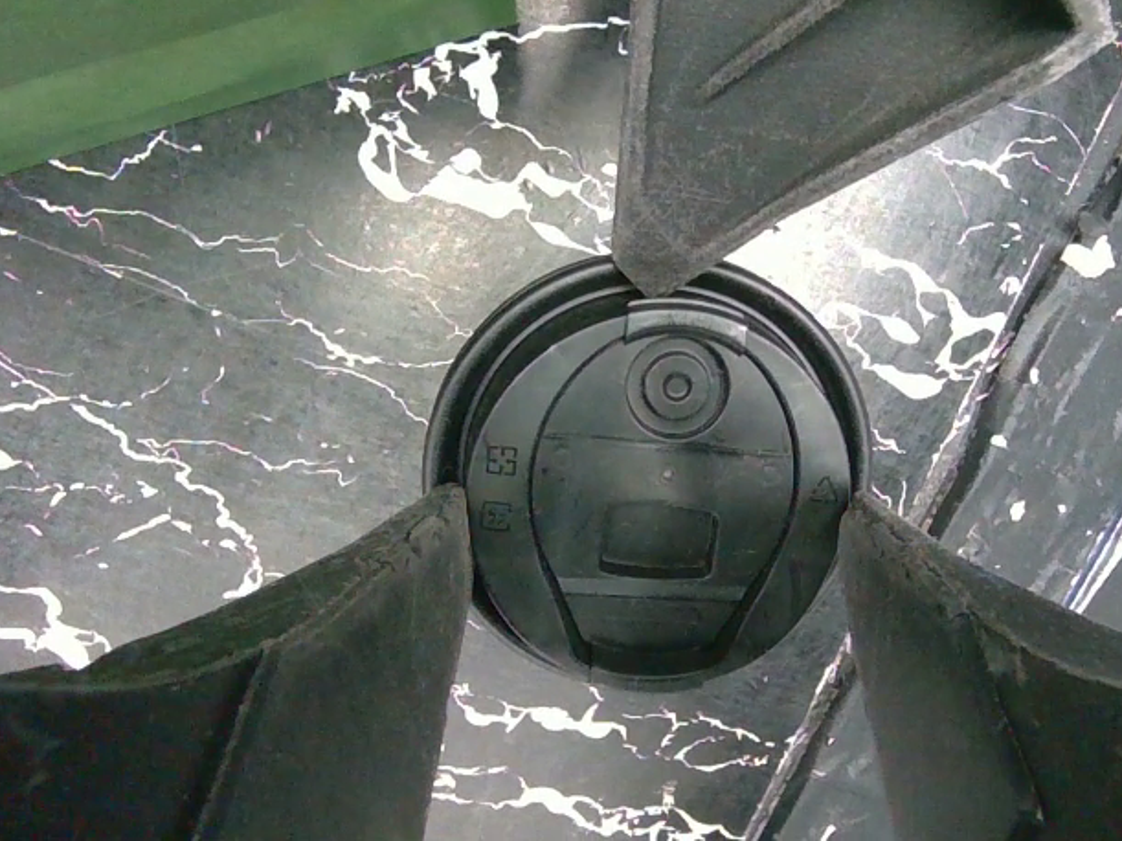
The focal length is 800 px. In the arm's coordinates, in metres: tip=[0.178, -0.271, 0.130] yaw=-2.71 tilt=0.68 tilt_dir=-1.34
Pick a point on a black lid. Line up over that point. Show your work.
Black lid: pixel (647, 432)
Spot straight below the gripper: (656, 502)
Error right in the picture ~ -0.003 m
Error up in the picture ~ 0.016 m
Picture right, in the arm's axes = (cos(yaw), sin(yaw)) = (cos(-2.71), sin(-2.71)) = (-0.908, -0.418)
Picture up, in the arm's axes = (-sin(yaw), cos(yaw)) = (0.418, -0.908)
Move = error right * picture right + error up * picture up = -0.003 * (-0.908, -0.418) + 0.016 * (0.418, -0.908) = (0.009, -0.013) m
Target = tip + move = (0.178, -0.271) + (0.009, -0.013) = (0.187, -0.284) m
Length of the move = sqrt(0.009**2 + (-0.013)**2) = 0.016 m
Lined up before the move (within 0.02 m)? 0.016 < 0.02, so yes
